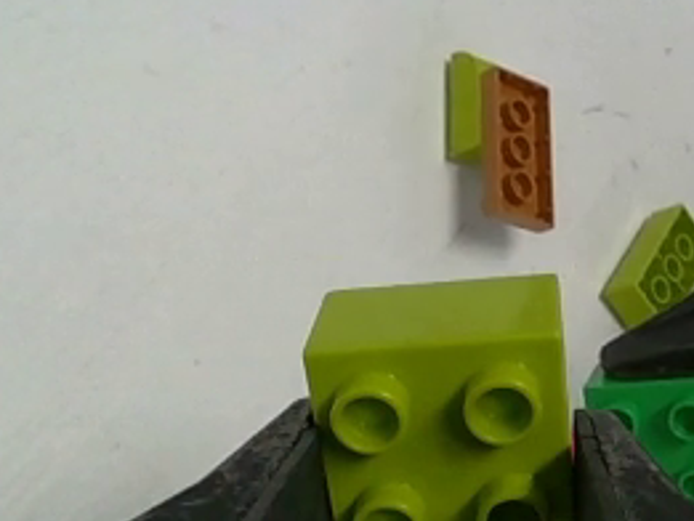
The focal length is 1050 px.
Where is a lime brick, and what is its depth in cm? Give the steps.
Pixel: (434, 370)
Edges: (320, 429), (566, 410)
Apparent span = √((566 - 320)² + (429 - 410)²) = 247 px
Real span ≈ 3.1 cm
Depth = focal length · real span / apparent span = 1050 · 3.1 / 247 = 13.2 cm
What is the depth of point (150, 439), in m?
0.33
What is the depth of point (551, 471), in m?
0.13
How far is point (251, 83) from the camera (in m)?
0.38
